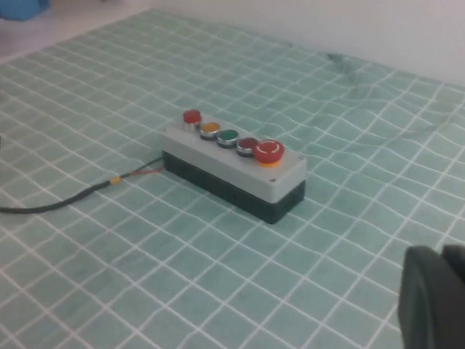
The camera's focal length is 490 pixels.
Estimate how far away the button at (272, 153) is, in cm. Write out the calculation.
Actual size ≈ 3.7 cm
Edge pixels: (253, 153), (284, 153)
Size in the image = 284 − 253 = 31 px
Distance = focal length × actual size ÷ size in the image = 490 × 3.7 ÷ 31 = 58.5 cm
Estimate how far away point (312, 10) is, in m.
0.995
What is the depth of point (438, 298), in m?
0.084
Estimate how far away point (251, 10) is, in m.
1.101
